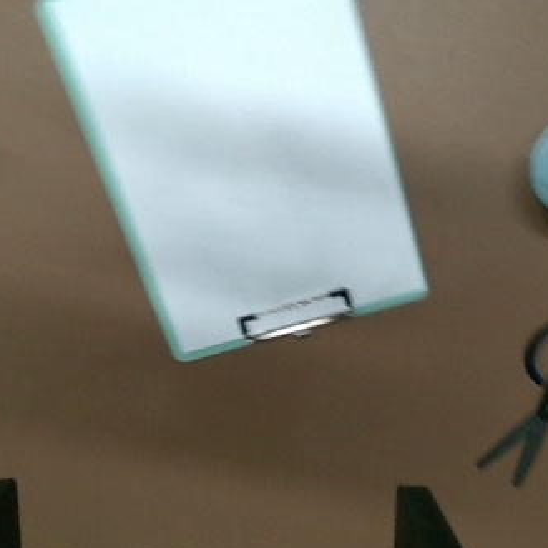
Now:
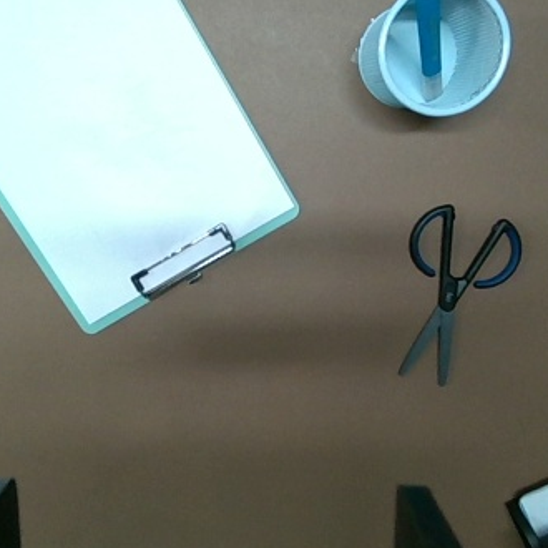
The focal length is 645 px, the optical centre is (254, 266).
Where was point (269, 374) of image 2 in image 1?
[350, 438]
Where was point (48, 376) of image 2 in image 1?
[129, 390]
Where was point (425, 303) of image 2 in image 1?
[525, 406]
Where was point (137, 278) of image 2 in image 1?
[243, 320]
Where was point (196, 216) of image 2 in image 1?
[322, 274]
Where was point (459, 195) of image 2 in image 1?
out of view
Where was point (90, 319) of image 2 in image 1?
[185, 349]
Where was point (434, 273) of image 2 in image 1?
[542, 381]
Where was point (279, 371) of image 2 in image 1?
[360, 437]
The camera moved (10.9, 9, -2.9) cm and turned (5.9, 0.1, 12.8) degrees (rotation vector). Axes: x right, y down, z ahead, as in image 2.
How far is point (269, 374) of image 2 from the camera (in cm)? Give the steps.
In image 1: (350, 438)
Lens distortion: small
Without the rotation = (350, 438) rotated by (-5.9, -0.1, -12.8) degrees = (396, 484)
Parallax in x = 396 - 269 = 127 px
Pixels from centre = 396 - 254 = 142 px
Depth = (focal length * move right - pixels from centre * move ahead) / parallax = (645 * 10.9 - 142 * (-2.9)) / 127 = (7030.5 - (-411.8)) / 127 = 7442.3 / 127 = 58.6 cm
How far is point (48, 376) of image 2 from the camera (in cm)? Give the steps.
In image 1: (129, 390)
Lens distortion: small
Without the rotation = (129, 390) rotated by (-5.9, -0.1, -12.8) degrees = (163, 486)
Parallax in x = 163 - 48 = 115 px
Pixels from centre = 163 - 254 = -91 px
Depth = (focal length * move right - pixels from centre * move ahead) / parallax = (645 * 10.9 - (-91) * (-2.9)) / 115 = (7030.5 - 263.9) / 115 = 6766.6 / 115 = 58.8 cm
